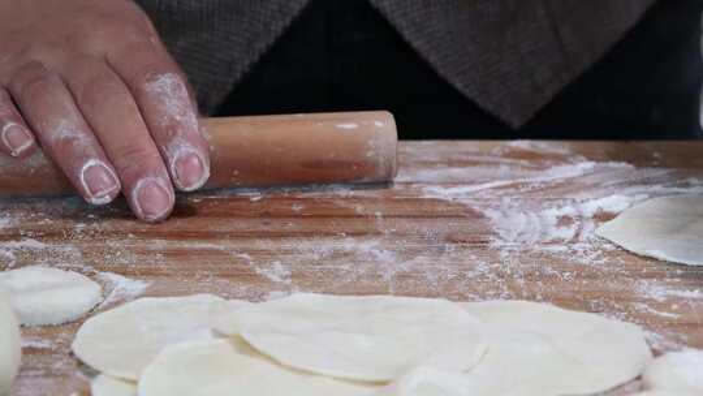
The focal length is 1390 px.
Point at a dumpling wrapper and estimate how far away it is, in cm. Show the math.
Position in the image: (359, 334)
Edges: (219, 328), (484, 344)
Size in the image = √((484 − 219)² + (344 − 328)²) = 265 px
Actual size ≈ 9.0 cm
Distance = focal length × actual size / size in the image = 1390 × 9.0 / 265 = 47.2 cm
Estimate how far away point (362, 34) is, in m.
0.67
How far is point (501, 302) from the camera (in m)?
0.49
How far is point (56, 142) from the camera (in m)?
0.56
